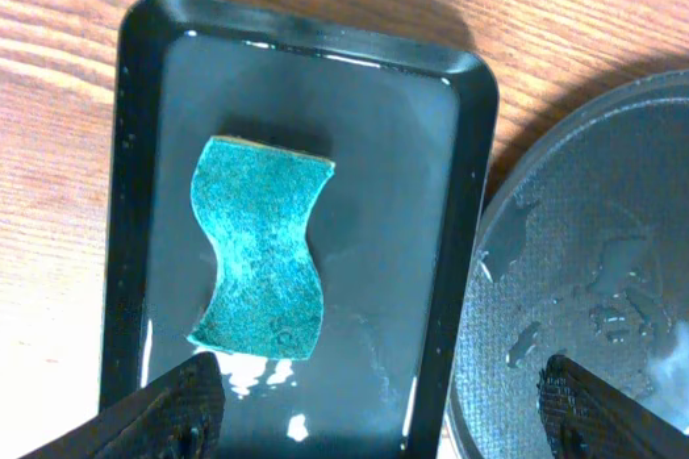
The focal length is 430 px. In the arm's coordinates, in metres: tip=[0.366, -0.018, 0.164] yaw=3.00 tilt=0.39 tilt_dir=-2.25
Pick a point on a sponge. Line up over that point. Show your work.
Sponge: at (257, 180)
Going straight down, the gripper lands at: (320, 246)
Error right in the image ≈ -0.035 m
Error up in the image ≈ 0.040 m
Image right, in the arm's axes = (cos(yaw), sin(yaw)) = (cos(3.00), sin(3.00)) = (-0.990, 0.141)
Image up, in the arm's axes = (-sin(yaw), cos(yaw)) = (-0.141, -0.990)
Move = error right × image right + error up × image up = -0.035 × (-0.990, 0.141) + 0.040 × (-0.141, -0.990) = (0.029, -0.045) m
Target = tip + move = (0.366, -0.018) + (0.029, -0.045) = (0.395, -0.063) m
Length of the move = √(0.029² + (-0.045)²) = 0.054 m
Already lined up (within 0.02 m)? 0.054 ≥ 0.02, so no
